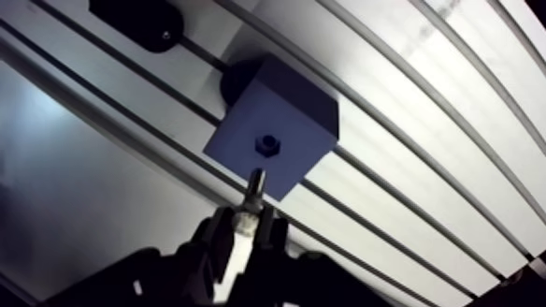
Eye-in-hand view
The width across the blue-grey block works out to 0.073 m.
